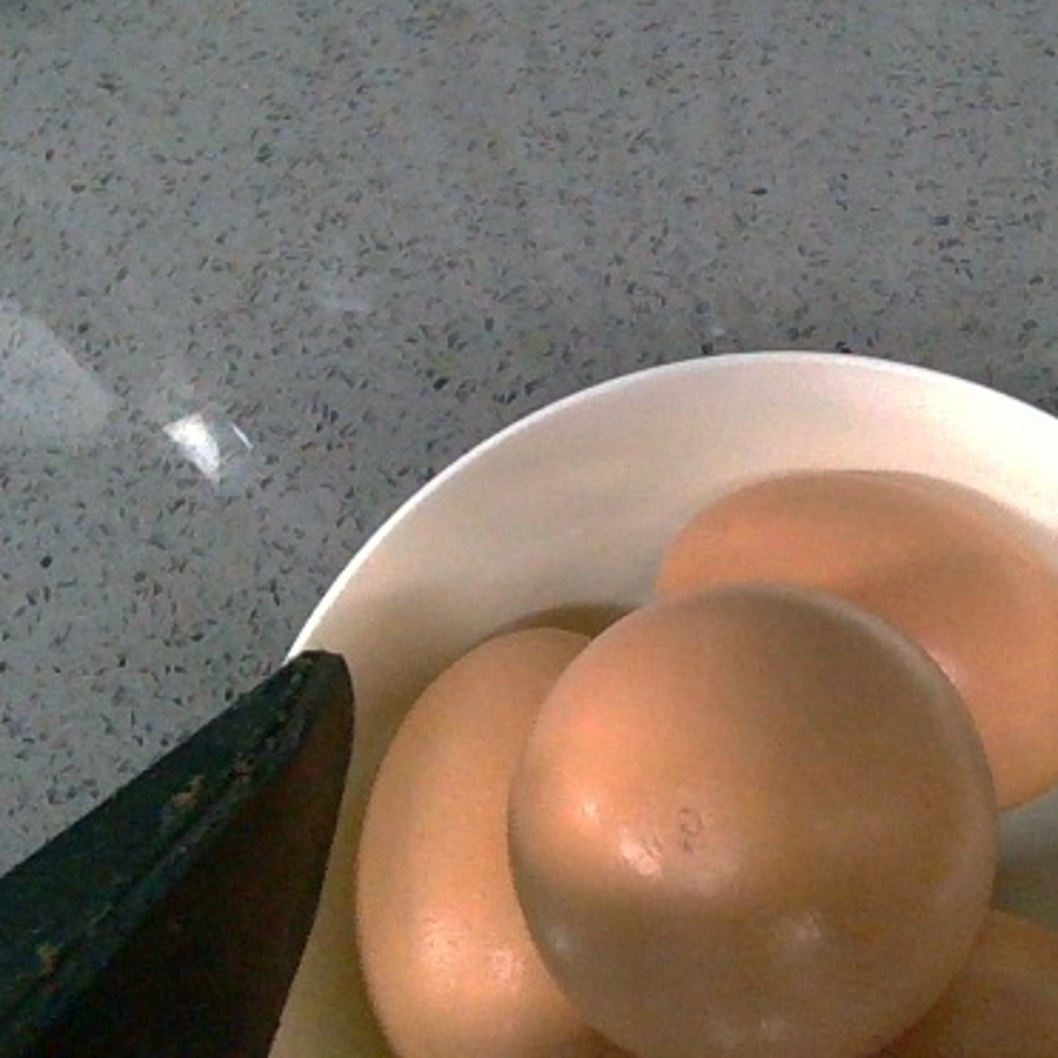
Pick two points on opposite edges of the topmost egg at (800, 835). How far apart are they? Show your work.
Actual size ≈ 4.0 cm
Edges: (509, 835), (996, 835)
Size in the image = 996 - 509 = 487 px
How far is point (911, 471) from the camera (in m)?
0.137
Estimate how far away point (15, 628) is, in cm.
18.4
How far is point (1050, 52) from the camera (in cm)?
23.3
